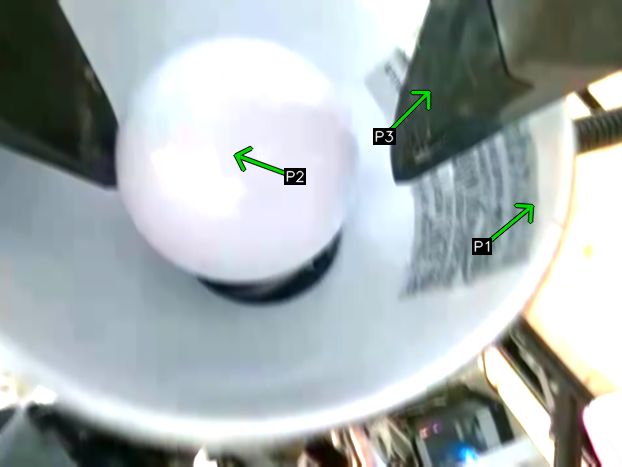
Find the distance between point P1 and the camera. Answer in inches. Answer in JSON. {"answer_in": 3.6}
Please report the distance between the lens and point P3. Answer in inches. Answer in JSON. {"answer_in": 3.6}
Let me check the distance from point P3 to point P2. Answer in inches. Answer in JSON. {"answer_in": 1.7}
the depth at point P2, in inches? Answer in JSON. {"answer_in": 3.5}
